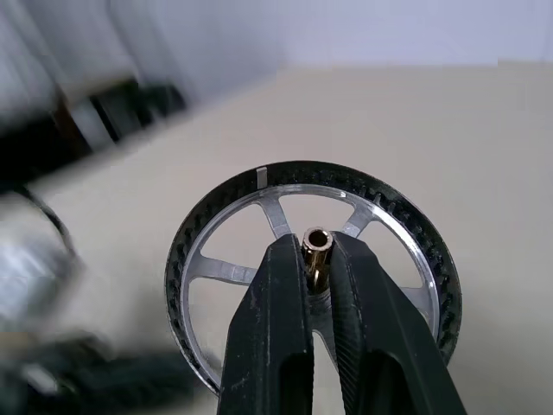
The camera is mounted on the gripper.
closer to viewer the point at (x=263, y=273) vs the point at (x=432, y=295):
the point at (x=263, y=273)
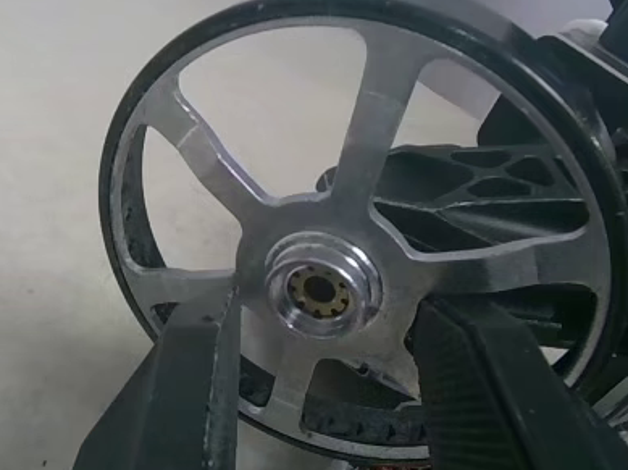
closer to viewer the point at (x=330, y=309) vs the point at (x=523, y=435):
the point at (x=523, y=435)
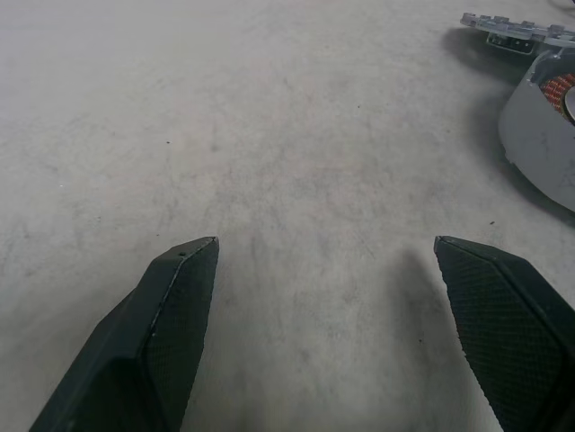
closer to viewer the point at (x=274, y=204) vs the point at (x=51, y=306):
the point at (x=51, y=306)
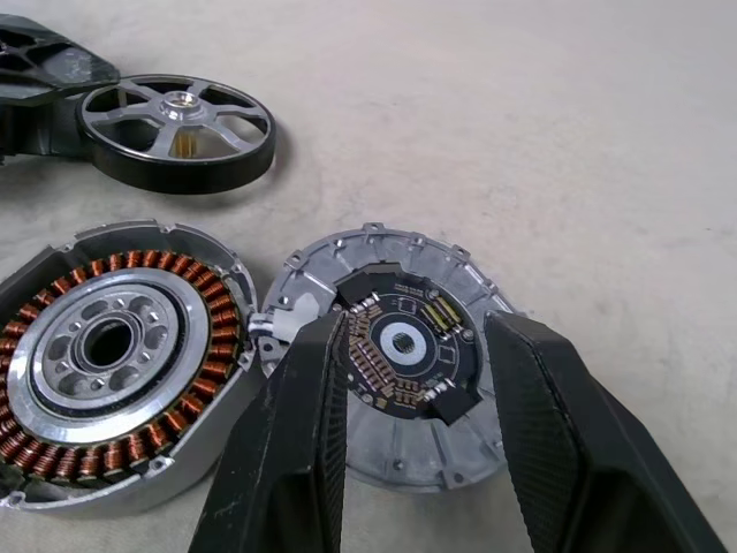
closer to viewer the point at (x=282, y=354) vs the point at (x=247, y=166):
the point at (x=282, y=354)
